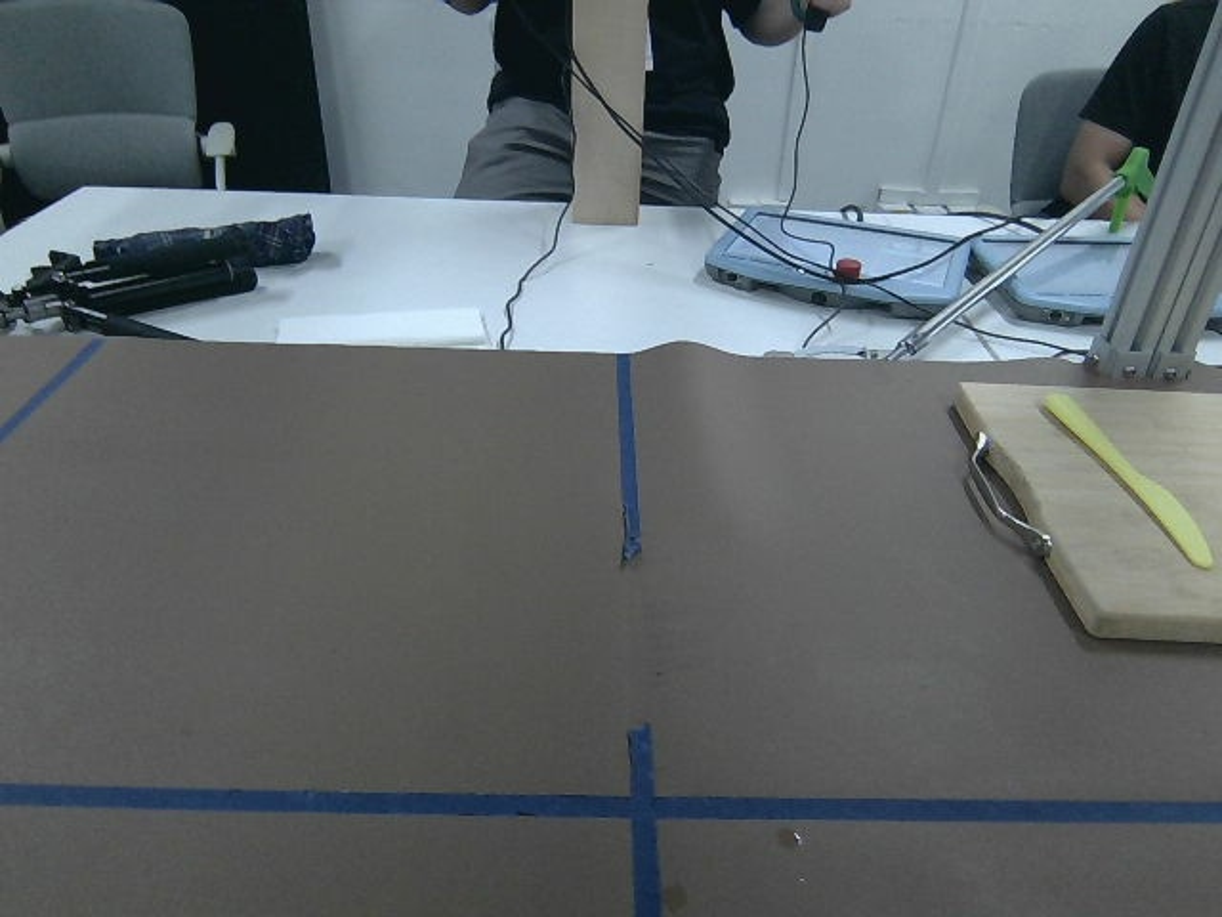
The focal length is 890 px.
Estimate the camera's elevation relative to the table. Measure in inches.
The camera is at 12.3in.
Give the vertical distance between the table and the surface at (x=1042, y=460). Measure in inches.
It's 0.8in up.
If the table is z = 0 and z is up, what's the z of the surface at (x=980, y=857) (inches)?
It's 0.0in up.
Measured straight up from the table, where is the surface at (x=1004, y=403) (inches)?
Its height is 0.8in.
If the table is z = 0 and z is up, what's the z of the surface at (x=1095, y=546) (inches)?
Its height is 0.8in.
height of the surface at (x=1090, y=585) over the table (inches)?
It's 0.7in up.
